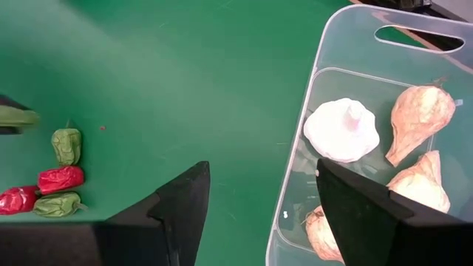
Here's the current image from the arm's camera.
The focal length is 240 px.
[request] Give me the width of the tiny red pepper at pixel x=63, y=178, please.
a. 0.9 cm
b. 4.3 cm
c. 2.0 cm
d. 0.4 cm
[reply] c.
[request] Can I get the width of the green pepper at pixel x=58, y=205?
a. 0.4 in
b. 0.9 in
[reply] b.
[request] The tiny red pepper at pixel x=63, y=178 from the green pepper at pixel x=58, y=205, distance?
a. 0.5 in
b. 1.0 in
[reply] b.
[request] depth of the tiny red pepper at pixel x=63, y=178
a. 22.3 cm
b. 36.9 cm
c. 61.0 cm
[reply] a.
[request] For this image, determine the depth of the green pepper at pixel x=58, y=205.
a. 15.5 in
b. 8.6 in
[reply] b.
